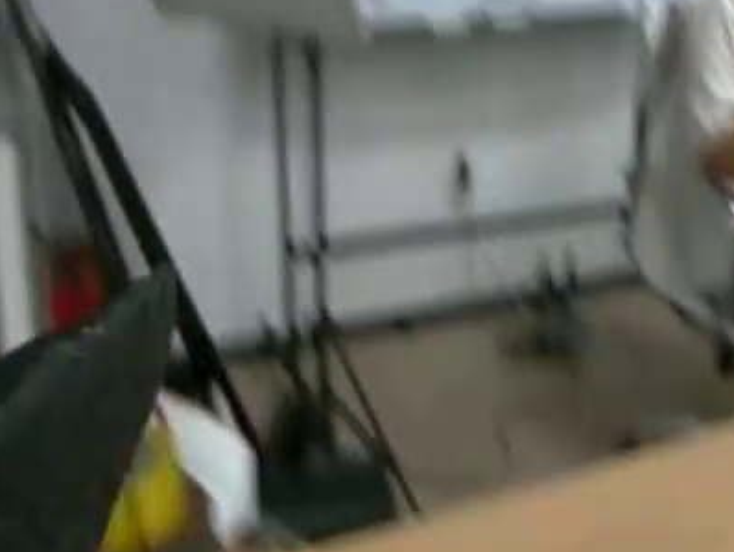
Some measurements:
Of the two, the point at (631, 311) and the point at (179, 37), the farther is the point at (631, 311).
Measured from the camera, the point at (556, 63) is 3.09 meters away.
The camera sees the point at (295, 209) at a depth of 2.87 meters.
